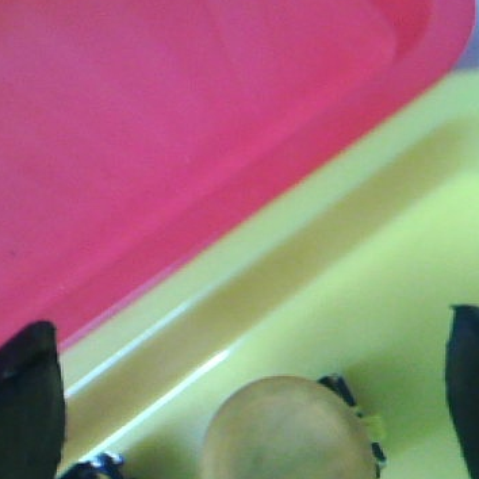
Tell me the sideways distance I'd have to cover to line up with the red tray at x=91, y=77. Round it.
7 centimeters to the left
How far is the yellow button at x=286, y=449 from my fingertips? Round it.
4 centimeters
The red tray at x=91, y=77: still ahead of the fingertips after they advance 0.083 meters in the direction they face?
Yes
